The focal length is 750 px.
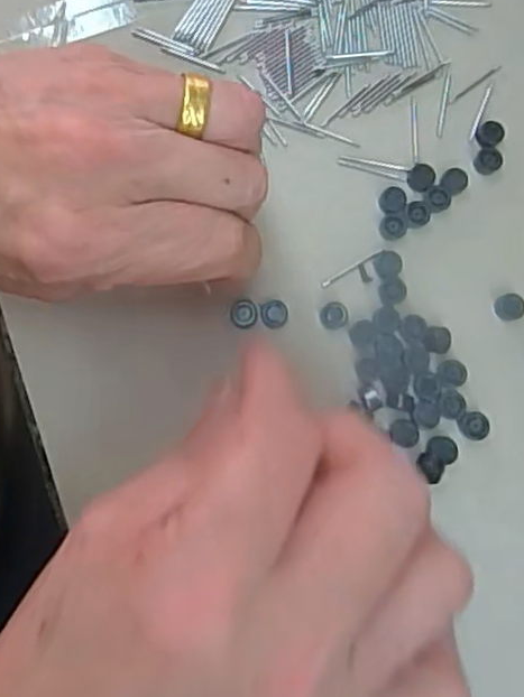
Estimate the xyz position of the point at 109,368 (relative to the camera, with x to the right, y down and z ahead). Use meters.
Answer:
(-0.052, 0.005, 0.257)

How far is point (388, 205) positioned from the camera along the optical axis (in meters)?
0.258

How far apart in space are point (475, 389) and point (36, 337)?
0.482 feet

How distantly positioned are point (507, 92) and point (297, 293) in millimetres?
106

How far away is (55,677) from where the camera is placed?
0.565ft

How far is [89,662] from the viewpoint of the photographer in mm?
167

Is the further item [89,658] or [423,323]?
[423,323]

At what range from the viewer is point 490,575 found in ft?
0.836

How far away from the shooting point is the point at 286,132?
259 millimetres

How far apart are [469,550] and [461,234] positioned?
0.102 metres

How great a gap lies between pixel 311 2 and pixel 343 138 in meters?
0.053

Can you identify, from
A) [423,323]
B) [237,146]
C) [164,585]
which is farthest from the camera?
[423,323]

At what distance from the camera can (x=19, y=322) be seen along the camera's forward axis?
0.254 meters

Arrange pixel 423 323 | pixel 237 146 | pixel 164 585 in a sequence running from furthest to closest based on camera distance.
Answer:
pixel 423 323, pixel 237 146, pixel 164 585

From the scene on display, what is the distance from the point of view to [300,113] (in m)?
0.259

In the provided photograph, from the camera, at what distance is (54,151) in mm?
177

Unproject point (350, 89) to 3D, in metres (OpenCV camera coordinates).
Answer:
(0.032, -0.095, 0.260)

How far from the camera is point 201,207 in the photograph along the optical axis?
7.69 inches

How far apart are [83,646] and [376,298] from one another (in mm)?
140

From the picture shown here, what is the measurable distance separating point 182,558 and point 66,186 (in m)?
0.088

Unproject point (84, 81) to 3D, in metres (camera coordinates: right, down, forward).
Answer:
(-0.046, -0.069, 0.183)

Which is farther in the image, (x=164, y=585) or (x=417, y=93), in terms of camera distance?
(x=417, y=93)
